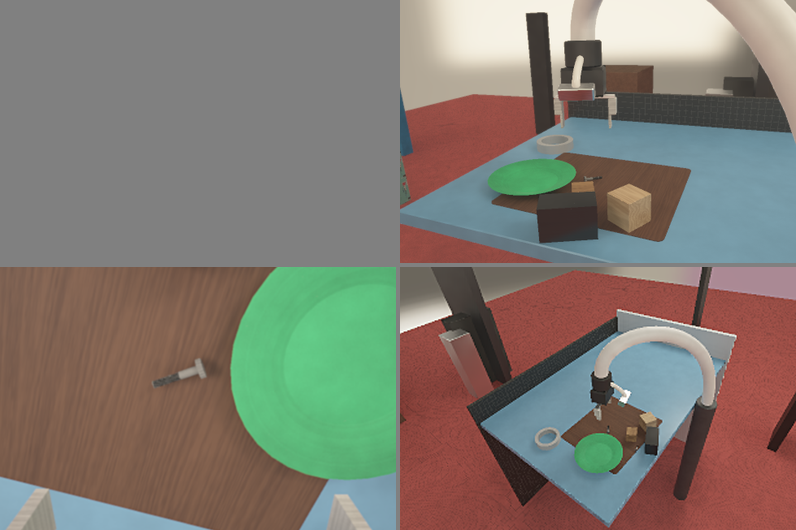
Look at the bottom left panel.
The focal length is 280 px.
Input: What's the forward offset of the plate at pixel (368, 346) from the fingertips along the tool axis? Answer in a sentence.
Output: Only counting the approach direction, the plate at pixel (368, 346) is forward of the fingertip plane by 11.6 cm.
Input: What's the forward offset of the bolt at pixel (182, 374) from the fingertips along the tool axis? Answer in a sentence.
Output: Only counting the approach direction, the bolt at pixel (182, 374) is forward of the fingertip plane by 11.0 cm.
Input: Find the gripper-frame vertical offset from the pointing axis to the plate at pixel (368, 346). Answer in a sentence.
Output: In the wrist camera image, the vertical offset of the plate at pixel (368, 346) from the gripper's pointing line is 2.8 cm up.
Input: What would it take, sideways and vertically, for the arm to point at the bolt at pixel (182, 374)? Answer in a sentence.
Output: The gripper is lined up with the bolt at pixel (182, 374) once it moves 0.8 cm left and 0.9 cm up.
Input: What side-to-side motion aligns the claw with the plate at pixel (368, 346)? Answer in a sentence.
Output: For the fingers to line up with the plate at pixel (368, 346), the hand should shift 12.4 cm right.
